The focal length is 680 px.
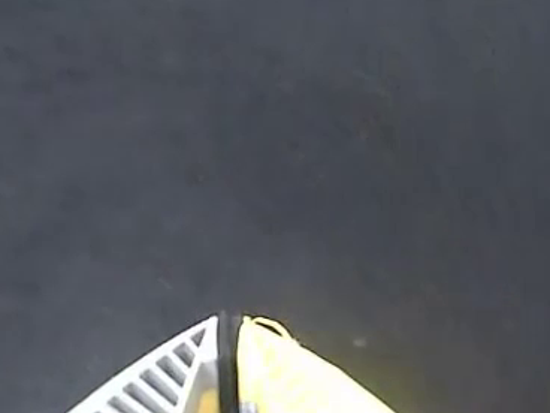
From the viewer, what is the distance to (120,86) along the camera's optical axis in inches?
7.84

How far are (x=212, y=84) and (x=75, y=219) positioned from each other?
0.058 metres

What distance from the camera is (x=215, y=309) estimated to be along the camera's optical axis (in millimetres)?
176

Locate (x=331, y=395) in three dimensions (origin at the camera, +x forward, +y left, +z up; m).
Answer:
(0.106, -0.009, -0.030)

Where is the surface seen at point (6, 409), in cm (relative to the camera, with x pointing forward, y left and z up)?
(15.9, 6.3, -4.8)

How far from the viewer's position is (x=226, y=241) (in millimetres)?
184

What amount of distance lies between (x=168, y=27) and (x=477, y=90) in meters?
0.099

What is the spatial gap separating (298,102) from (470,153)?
5.4 cm

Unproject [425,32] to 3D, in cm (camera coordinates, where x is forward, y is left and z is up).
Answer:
(22.5, -4.9, 5.7)

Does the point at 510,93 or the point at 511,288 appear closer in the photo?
the point at 511,288

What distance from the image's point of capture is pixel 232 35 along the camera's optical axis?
0.212 meters

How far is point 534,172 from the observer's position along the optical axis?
0.684 feet

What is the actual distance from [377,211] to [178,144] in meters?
0.060

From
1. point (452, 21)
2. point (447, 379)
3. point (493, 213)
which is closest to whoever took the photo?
point (447, 379)

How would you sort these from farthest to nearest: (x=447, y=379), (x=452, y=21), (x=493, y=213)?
(x=452, y=21) > (x=493, y=213) > (x=447, y=379)

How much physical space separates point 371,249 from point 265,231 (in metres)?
0.030

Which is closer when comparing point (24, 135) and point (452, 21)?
point (24, 135)

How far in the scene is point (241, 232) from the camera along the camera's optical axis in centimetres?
18.6

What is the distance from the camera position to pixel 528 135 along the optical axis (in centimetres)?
21.4

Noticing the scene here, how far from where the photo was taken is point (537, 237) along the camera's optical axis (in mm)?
199

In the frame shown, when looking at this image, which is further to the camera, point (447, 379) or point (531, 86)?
point (531, 86)

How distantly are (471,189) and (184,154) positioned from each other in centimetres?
8.5

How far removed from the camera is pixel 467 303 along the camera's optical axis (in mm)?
188
